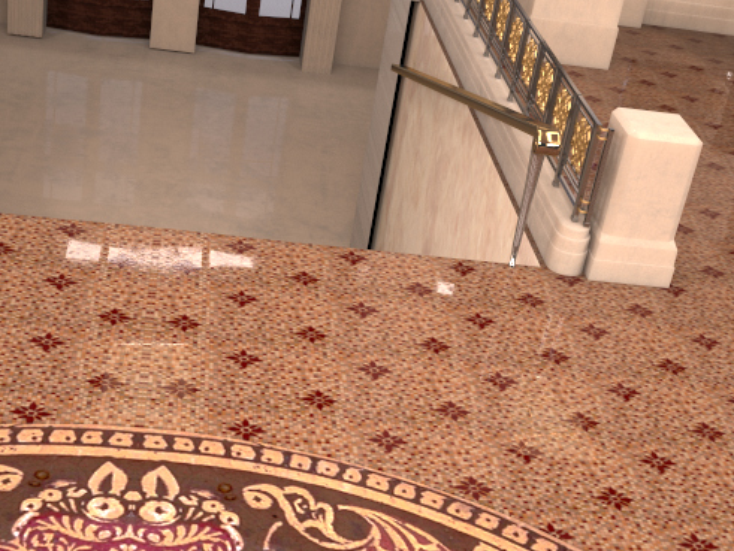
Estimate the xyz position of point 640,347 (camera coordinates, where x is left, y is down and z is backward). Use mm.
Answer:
(-1304, 345, -6291)

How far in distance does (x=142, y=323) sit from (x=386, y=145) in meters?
7.41

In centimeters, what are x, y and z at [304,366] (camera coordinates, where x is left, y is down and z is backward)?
(27, 39, -564)

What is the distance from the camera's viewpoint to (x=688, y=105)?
9815 mm

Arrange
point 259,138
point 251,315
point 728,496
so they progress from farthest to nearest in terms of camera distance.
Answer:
1. point 259,138
2. point 251,315
3. point 728,496

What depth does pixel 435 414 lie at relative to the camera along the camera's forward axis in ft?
17.9

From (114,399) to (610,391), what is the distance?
2.20 meters

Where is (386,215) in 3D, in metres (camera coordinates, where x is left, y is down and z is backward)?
(-0.17, -0.53, -11.83)

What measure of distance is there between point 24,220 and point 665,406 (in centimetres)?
318

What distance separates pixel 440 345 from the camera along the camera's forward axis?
5.99m

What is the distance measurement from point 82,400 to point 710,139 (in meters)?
5.54

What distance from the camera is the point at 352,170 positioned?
1558 centimetres

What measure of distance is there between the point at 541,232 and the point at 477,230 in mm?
1312

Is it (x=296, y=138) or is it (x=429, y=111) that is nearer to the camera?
(x=429, y=111)

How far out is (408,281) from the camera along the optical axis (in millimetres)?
6524

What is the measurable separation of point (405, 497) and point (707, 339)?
7.33ft

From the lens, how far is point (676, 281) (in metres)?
7.02

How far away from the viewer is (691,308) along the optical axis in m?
6.76

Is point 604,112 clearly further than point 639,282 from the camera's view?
Yes

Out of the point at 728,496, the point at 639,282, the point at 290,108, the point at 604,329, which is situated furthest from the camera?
the point at 290,108

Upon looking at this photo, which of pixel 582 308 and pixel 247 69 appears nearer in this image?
pixel 582 308

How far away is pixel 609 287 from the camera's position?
6.83 meters

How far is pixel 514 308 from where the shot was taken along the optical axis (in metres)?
6.45
